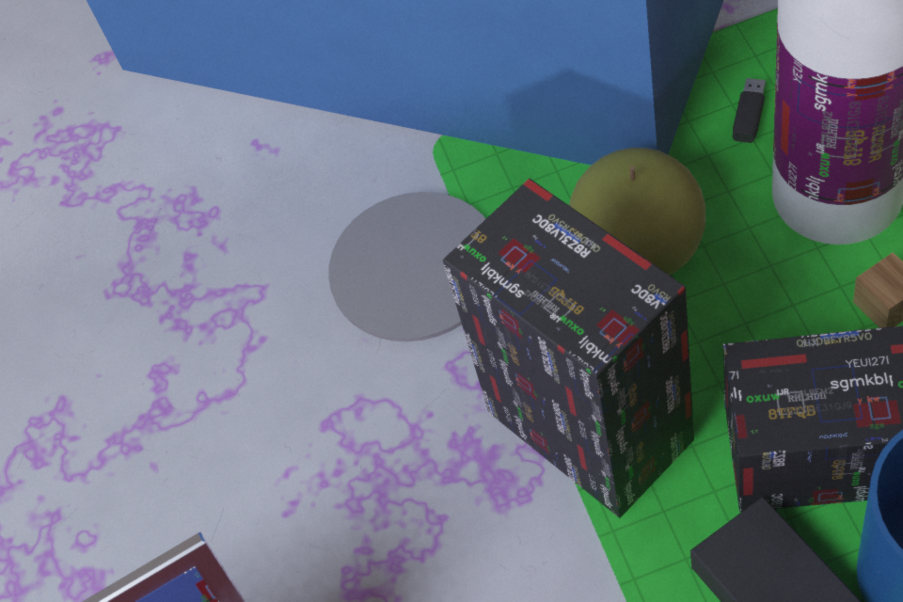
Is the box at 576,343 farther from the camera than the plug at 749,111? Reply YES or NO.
NO
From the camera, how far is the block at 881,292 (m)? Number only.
0.837
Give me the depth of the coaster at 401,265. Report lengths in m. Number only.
0.923
